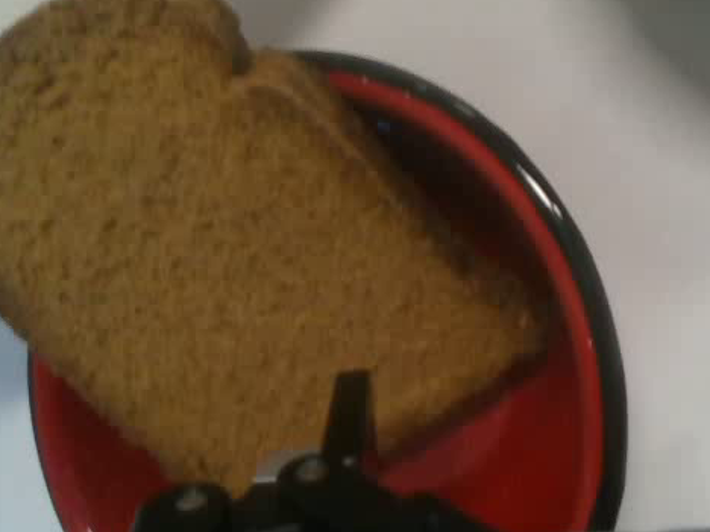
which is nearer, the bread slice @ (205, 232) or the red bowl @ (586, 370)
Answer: red bowl
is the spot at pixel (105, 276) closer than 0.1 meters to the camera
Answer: No
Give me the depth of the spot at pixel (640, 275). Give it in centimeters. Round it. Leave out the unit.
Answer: 23
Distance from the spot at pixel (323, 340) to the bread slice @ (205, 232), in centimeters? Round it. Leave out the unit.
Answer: 4
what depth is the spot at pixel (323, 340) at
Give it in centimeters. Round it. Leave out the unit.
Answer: 22
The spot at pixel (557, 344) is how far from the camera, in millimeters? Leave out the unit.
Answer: 216
